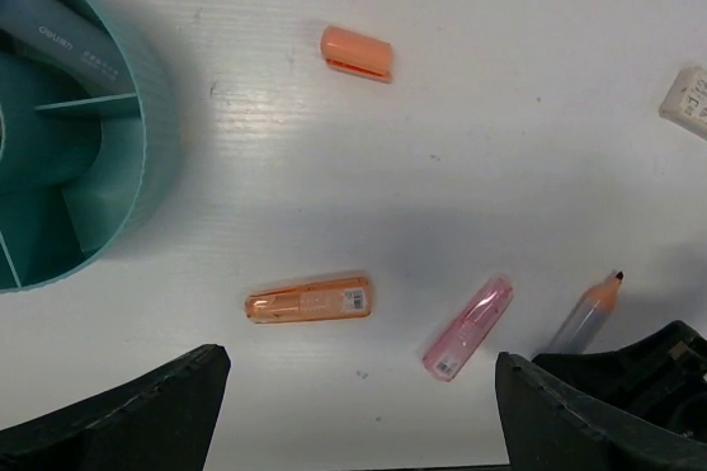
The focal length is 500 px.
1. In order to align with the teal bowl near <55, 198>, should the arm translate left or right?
left
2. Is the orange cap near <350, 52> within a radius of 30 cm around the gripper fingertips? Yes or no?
yes
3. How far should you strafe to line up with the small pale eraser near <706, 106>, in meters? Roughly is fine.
right: 0.22 m
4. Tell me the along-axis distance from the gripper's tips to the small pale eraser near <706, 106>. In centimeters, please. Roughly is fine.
23 cm
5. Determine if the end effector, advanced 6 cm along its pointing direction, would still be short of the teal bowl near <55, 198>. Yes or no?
yes
